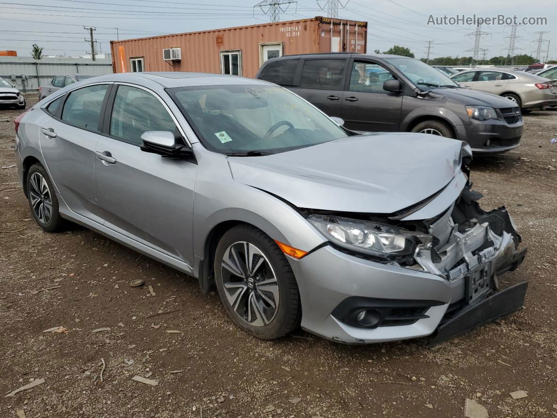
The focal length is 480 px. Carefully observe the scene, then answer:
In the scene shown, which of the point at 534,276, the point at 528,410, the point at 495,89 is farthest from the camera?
the point at 495,89

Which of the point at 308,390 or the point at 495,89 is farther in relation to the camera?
the point at 495,89

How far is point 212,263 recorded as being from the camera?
3138 mm

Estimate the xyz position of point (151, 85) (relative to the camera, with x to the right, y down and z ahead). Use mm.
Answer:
(-966, -936, 3627)

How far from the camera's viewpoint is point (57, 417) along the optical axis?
2.37 meters

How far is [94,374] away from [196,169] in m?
1.35

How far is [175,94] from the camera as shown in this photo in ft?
11.5

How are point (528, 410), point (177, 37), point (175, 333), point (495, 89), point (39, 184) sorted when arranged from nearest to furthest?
point (528, 410)
point (175, 333)
point (39, 184)
point (495, 89)
point (177, 37)

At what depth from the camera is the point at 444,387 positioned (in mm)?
2524

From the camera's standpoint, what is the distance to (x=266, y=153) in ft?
10.3

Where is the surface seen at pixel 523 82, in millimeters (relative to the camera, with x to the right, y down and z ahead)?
(7716, -3958, 14998)

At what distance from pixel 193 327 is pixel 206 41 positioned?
51.0 feet

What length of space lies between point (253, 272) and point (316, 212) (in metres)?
0.58

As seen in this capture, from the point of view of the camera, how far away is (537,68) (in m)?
34.0

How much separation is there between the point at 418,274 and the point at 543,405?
875 mm

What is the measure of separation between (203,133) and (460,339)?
2117mm

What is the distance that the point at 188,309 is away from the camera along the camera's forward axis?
340 centimetres

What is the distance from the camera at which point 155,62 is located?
1938 cm

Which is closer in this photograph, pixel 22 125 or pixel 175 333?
pixel 175 333

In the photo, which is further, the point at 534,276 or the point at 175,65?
the point at 175,65

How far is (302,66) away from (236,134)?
560 cm

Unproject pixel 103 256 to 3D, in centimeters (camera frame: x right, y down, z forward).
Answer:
(-159, 43, 432)

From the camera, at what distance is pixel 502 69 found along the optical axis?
16.3 meters
